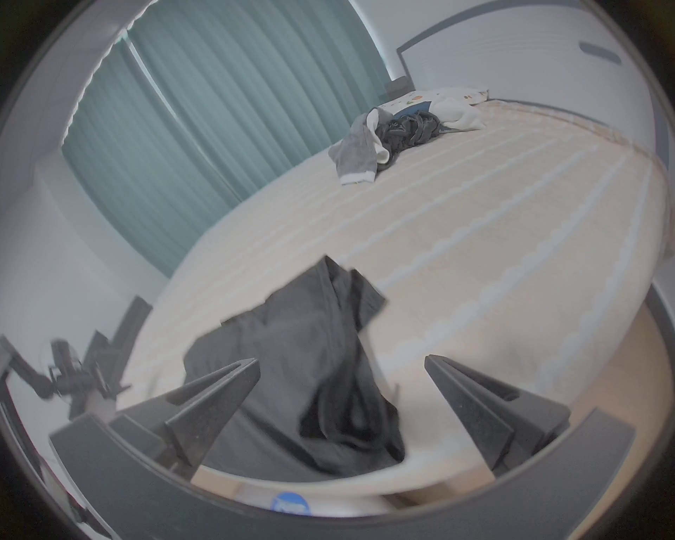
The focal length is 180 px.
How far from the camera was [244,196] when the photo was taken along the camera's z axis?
154.7cm

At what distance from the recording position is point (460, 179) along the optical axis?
0.241 metres

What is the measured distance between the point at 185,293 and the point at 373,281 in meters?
0.686

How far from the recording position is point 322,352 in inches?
6.21

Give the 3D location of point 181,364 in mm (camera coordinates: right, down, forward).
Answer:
(-323, 195, 280)

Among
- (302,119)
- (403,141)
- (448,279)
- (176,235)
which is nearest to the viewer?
(448,279)

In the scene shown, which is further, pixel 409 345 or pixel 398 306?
pixel 398 306

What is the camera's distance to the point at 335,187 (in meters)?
0.451

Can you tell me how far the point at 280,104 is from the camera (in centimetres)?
109.9

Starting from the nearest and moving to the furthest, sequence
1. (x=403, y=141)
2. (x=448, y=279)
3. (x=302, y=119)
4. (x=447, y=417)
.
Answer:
(x=447, y=417) → (x=448, y=279) → (x=403, y=141) → (x=302, y=119)

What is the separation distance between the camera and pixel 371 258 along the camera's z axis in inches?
8.80

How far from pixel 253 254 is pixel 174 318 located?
0.379 metres

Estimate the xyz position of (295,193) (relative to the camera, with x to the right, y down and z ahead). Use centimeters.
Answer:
(-14.6, -27.1, 60.6)

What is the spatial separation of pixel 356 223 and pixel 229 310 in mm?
280

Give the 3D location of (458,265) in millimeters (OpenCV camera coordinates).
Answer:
(120, -5, 159)

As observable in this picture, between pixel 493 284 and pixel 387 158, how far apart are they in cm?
36.5

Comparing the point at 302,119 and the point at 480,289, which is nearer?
the point at 480,289

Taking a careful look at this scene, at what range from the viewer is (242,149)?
4.182 feet

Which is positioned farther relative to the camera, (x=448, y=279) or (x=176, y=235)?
(x=176, y=235)

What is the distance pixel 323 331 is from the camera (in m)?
0.172

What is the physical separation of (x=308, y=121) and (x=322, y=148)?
0.261 m

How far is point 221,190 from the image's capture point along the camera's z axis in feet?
4.785

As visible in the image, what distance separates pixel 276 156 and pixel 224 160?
47.3 cm
